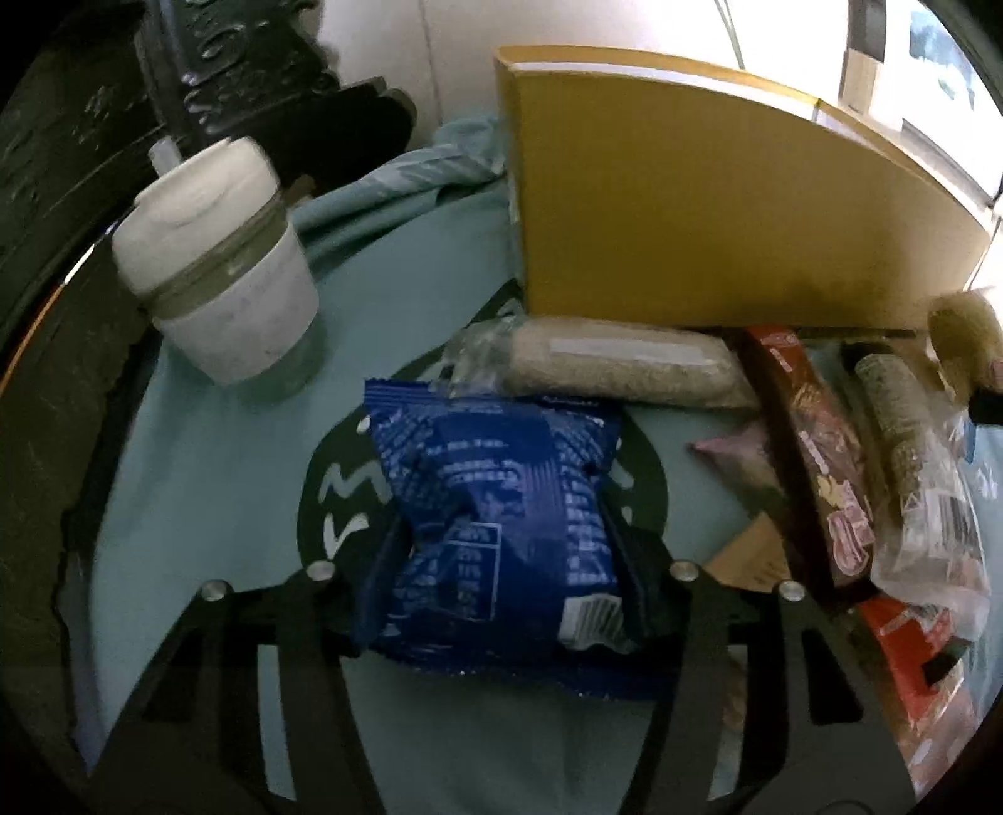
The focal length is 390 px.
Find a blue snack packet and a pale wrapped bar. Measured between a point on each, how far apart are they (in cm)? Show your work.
Blue snack packet: pixel (496, 502), depth ≈ 8.6 cm
Pale wrapped bar: pixel (615, 364), depth ≈ 13.8 cm
Offset in the image plane ≈ 5.7 cm
Depth offset = 13.8 − 8.6 = 5.2 cm
Total distance = √(offset in the image plane² + depth offset²) = √(5.7² + 5.2²) = 7.7 cm
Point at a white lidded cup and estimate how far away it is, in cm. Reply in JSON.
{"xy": [220, 264], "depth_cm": 10.9}
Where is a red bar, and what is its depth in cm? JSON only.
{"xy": [815, 464], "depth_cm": 9.4}
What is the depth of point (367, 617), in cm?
6.8
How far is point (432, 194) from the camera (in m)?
0.247
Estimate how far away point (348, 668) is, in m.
0.104
